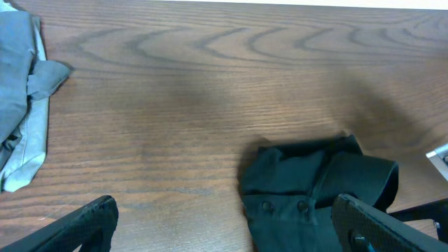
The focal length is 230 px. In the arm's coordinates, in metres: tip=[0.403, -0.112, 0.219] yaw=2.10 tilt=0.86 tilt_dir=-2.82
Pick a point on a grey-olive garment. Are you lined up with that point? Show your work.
Grey-olive garment: pixel (31, 75)
Spot straight below the gripper: (184, 213)
Offset right in the image ~ -0.209 m
Offset up in the image ~ 0.162 m
Image right, in the arm's axes = (cos(yaw), sin(yaw)) = (cos(2.10), sin(2.10)) = (-0.505, 0.863)
Image up, in the arm's axes = (-sin(yaw), cos(yaw)) = (-0.863, -0.505)
Move = offset right * image right + offset up * image up = -0.209 * (-0.505, 0.863) + 0.162 * (-0.863, -0.505) = (-0.034, -0.262) m
Target = tip + move = (0.403, -0.112) + (-0.034, -0.262) = (0.369, -0.374) m
Length of the move = sqrt((-0.034)**2 + (-0.262)**2) = 0.264 m
Lined up (within 0.02 m)? 0.264 >= 0.02, so no
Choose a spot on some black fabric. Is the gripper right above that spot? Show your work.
Black fabric: pixel (299, 174)
Spot straight below the gripper: (184, 213)
Offset right in the image ~ 0.144 m
Offset up in the image ~ 0.049 m
Image right, in the arm's axes = (cos(yaw), sin(yaw)) = (cos(2.10), sin(2.10)) = (-0.505, 0.863)
Image up, in the arm's axes = (-sin(yaw), cos(yaw)) = (-0.863, -0.505)
Move = offset right * image right + offset up * image up = 0.144 * (-0.505, 0.863) + 0.049 * (-0.863, -0.505) = (-0.115, 0.100) m
Target = tip + move = (0.403, -0.112) + (-0.115, 0.100) = (0.288, -0.012) m
Length of the move = sqrt((-0.115)**2 + 0.100**2) = 0.152 m
Lined up (within 0.02 m)? 0.152 >= 0.02, so no
